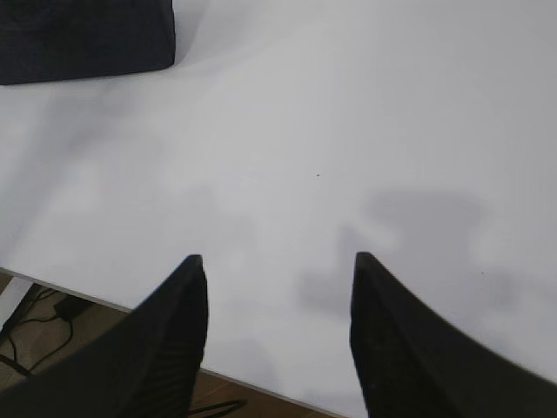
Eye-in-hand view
> What's the camera depth reading for the lunch bag at <83, 39> (centimeters)? Just the number.
45.6
> What's the camera depth reading for the spot at <318, 340> (centimeters)? Just the number.
33.1
> What's the camera depth reading for the spot at <371, 358> (centimeters)? Just the number.
10.2
> What's the camera depth reading for the spot at <440, 349> (centimeters)? Just the number.
7.4
> What's the camera depth reading for the spot at <119, 185> (centimeters)? Just the number.
42.1
> What's the camera depth reading for the spot at <283, 131> (centimeters)? Just the number.
45.1
> i need the depth for the spot at <332, 338>
[centimeters] Just the number.
33.2
